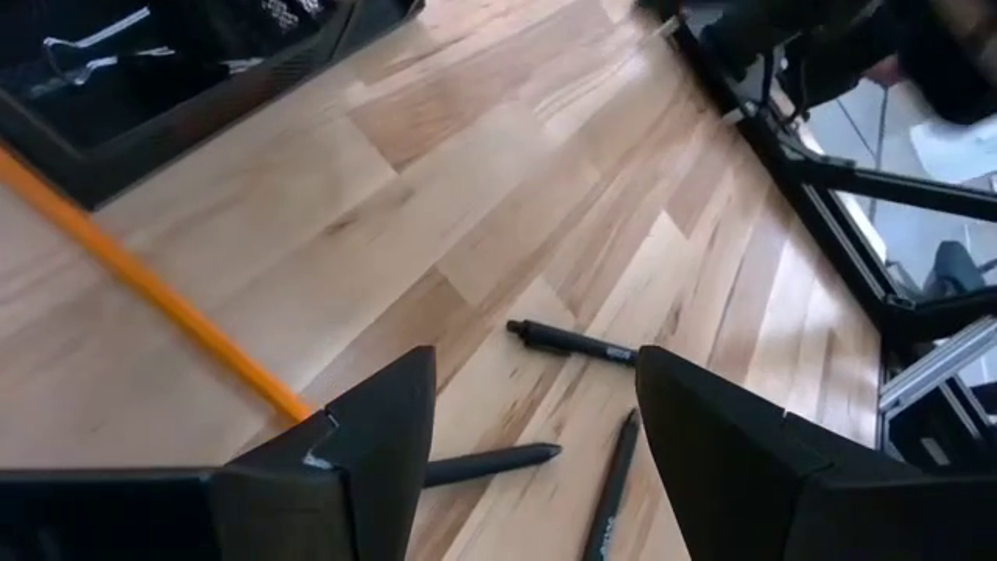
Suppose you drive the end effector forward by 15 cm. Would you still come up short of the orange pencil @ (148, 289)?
Nope.
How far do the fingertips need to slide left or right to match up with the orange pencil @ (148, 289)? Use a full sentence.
With respect to the gripper tips, the lateral displacement of the orange pencil @ (148, 289) is 13.1 cm left.
